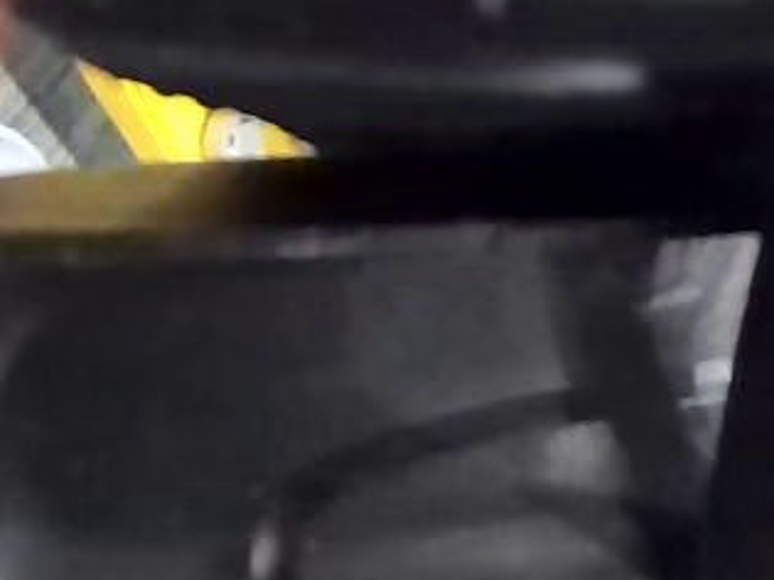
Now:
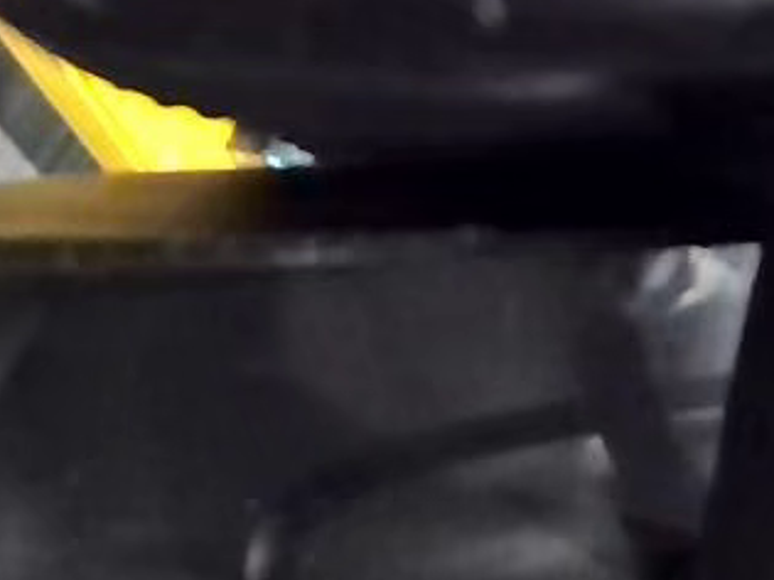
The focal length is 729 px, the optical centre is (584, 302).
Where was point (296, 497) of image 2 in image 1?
moved
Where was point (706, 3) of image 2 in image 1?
moved
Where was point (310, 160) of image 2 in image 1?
on the gripper
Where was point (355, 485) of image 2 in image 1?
moved
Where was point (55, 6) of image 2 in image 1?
on the gripper
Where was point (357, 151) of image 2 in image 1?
on the gripper
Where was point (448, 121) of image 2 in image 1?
on the gripper
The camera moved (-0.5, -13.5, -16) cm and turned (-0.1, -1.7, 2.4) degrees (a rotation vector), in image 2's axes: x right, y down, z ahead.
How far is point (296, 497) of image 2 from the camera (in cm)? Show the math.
Same point in image 1: it moved, so can't triangulate
Estimated depth ≈ 10.5 cm
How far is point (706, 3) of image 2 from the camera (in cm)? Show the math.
Same point in image 1: it moved, so can't triangulate
Estimated depth ≈ 4.2 cm
